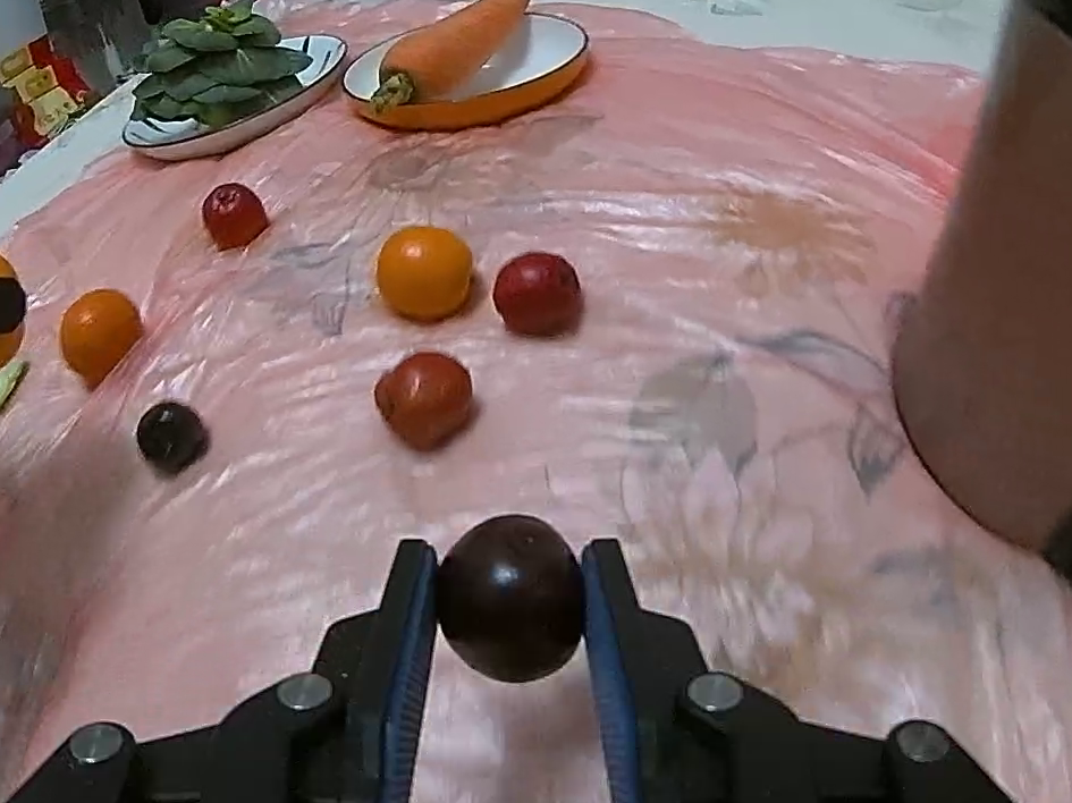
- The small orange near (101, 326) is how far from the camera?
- It's roughly 28.5 centimetres from the lens.
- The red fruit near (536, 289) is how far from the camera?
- It's roughly 26.1 centimetres from the lens.
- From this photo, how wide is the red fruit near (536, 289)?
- Around 3.4 centimetres across.
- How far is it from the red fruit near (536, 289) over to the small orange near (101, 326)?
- 20.1 centimetres
